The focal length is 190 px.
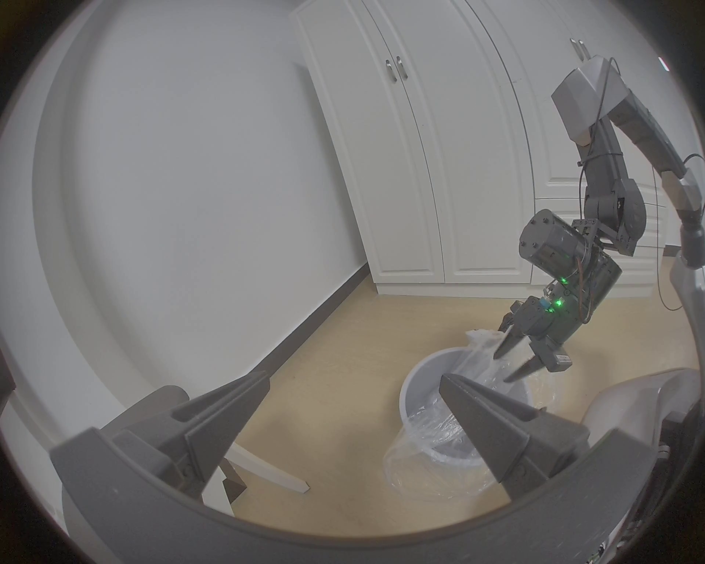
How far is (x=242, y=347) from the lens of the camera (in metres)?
0.661

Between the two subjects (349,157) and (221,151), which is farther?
(349,157)

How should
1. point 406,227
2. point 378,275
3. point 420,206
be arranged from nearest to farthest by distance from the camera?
point 420,206 < point 406,227 < point 378,275

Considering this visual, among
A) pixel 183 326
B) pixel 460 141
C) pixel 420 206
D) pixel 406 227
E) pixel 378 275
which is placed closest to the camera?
pixel 183 326

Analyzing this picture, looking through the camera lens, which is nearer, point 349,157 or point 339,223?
point 349,157

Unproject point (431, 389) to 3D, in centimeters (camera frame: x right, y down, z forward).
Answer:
(17.1, 22.7, 35.6)

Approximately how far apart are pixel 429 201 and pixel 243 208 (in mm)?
755

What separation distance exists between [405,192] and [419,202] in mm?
73

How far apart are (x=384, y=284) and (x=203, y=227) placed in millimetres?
906

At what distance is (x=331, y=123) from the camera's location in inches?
28.75

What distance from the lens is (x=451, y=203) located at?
26.85 inches

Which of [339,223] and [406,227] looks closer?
[406,227]

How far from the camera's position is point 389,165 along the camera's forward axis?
727 millimetres

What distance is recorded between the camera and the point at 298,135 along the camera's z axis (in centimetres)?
84.2

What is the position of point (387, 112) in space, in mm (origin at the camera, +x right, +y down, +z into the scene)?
(147, -695, 605)

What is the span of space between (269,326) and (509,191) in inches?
43.50

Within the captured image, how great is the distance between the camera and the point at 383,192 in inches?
31.60

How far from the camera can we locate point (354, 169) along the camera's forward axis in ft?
2.660

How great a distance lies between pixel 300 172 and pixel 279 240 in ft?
1.296

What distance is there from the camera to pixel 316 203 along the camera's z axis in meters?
0.985

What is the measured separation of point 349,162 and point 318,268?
0.558 m

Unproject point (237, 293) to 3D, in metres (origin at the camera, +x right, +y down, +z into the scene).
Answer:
(-0.428, 0.040, 0.652)

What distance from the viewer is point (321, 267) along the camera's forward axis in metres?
1.028
